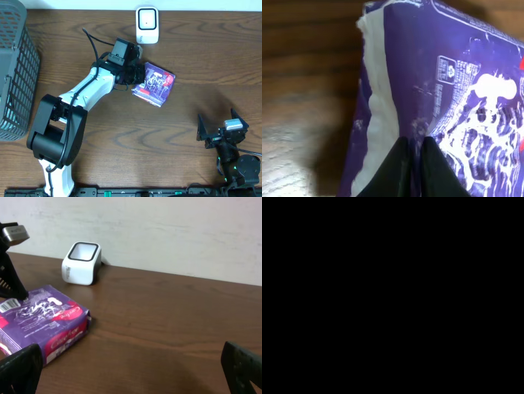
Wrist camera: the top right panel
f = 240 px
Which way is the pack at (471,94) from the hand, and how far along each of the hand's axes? I'd say 27 millimeters to the right, 12 millimeters up and 21 millimeters forward.
